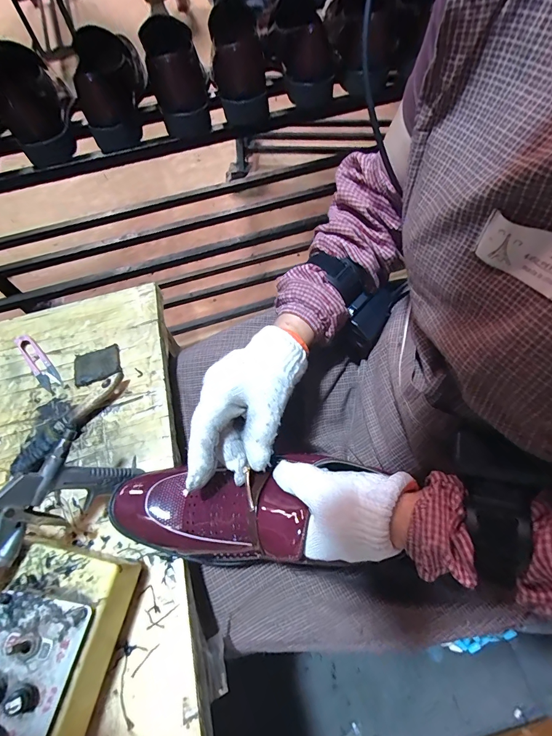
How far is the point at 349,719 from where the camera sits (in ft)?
2.073

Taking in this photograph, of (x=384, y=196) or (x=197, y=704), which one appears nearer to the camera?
(x=197, y=704)

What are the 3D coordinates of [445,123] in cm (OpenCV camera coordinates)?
(10.9, -15.6, 21.9)

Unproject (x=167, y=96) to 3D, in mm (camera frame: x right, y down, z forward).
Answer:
(-166, -416, 529)

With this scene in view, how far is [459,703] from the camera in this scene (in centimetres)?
62.0

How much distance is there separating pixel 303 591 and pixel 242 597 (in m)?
0.067

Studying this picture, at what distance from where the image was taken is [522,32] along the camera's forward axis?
0.171 meters

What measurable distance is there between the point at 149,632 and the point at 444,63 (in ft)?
1.531

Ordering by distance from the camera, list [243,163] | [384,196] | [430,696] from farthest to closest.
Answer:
[243,163] > [430,696] > [384,196]

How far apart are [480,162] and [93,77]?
0.554 meters

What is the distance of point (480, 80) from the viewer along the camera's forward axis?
194mm

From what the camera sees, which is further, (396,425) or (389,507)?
(396,425)

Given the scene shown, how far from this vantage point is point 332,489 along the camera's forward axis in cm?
26.1

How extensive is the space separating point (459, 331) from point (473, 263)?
4.1cm

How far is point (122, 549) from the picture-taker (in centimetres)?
33.3

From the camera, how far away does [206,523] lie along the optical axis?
296 millimetres

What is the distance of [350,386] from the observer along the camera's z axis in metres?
0.414

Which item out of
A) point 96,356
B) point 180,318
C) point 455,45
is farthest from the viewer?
point 180,318

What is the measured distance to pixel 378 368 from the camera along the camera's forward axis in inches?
13.68

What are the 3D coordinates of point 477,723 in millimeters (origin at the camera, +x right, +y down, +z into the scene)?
(357, 630, 597)

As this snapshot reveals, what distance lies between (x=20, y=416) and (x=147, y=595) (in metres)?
0.263

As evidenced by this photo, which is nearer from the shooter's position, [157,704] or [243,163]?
[157,704]
